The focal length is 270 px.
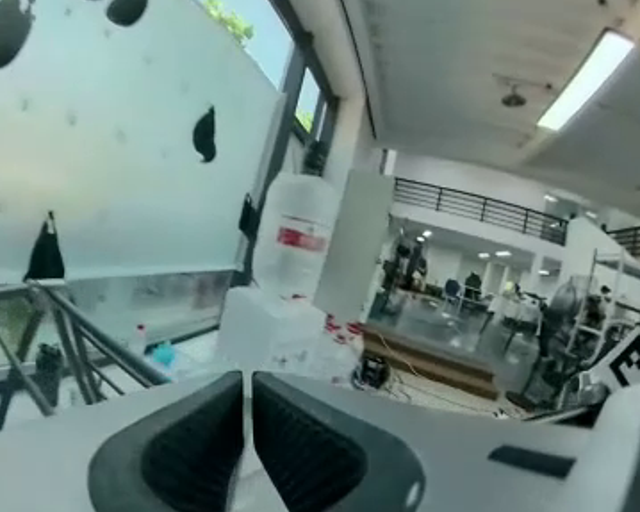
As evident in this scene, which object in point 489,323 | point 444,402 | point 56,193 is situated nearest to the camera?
point 56,193

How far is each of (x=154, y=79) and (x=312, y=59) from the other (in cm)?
157.8

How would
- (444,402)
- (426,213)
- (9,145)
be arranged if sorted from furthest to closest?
1. (426,213)
2. (444,402)
3. (9,145)

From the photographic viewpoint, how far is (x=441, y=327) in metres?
4.588

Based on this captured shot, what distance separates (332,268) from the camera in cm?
254.6

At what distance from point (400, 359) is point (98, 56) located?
11.400 feet

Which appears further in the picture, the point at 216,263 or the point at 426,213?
the point at 426,213

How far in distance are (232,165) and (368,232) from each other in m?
1.457

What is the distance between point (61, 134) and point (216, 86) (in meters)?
0.777

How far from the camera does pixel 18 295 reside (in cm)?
27.4

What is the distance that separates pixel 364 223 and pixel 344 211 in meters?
0.216

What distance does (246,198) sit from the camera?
1.613 meters

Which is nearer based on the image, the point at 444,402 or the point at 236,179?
the point at 236,179

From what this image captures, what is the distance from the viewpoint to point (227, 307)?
993 millimetres

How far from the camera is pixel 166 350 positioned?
107.7cm

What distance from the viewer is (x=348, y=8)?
1471mm

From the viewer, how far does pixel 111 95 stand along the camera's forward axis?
0.620m

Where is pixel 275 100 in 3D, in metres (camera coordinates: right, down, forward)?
(-0.251, -1.027, 1.608)

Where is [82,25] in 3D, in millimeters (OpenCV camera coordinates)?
(-652, -709, 434)

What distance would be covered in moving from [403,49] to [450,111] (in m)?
1.120

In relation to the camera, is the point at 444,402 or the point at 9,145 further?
the point at 444,402

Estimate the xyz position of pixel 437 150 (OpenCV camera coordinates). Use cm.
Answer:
(161.7, -136.4, 349.6)

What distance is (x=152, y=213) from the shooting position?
37.37 inches
